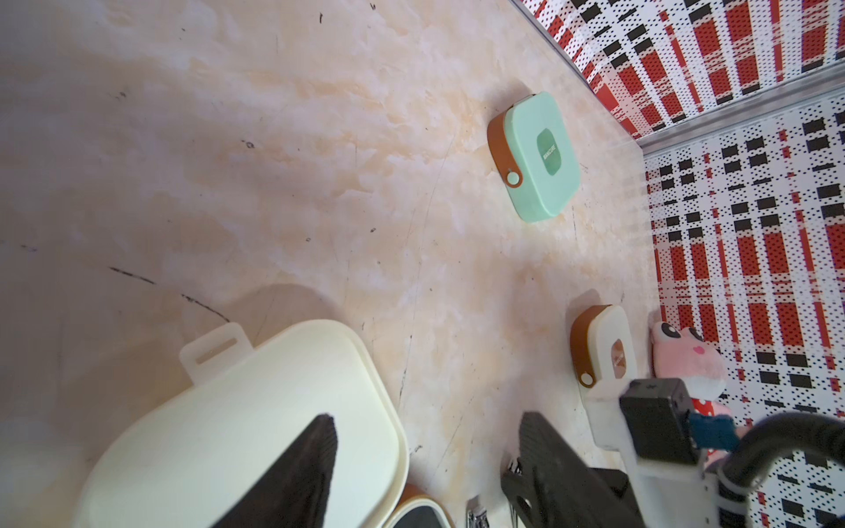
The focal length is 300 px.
The gap between the jaw tips and the lid at [183, 464] is about 102 millimeters.
The mint green case at [535, 130] is positioned to the gripper's right.
Projected onto the approach axis, the distance from the fingertips to the mint green case at [535, 130] comes to 238 millimeters.
The gripper, to aim squarely at the mint green case at [535, 130], must move in the image up.
